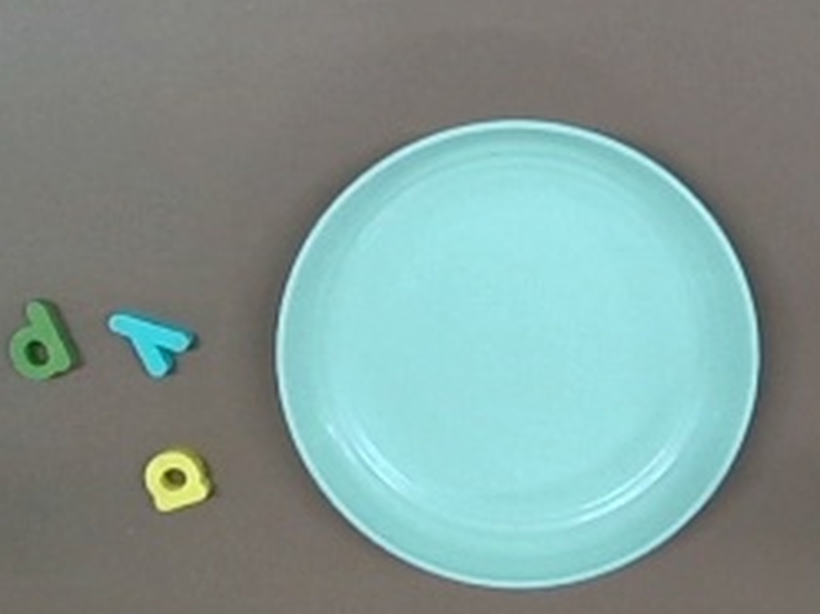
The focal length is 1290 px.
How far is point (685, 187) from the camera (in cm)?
51.6
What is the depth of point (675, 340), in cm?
54.5
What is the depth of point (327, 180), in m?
0.542
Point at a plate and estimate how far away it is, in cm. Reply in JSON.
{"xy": [519, 326], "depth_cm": 54.8}
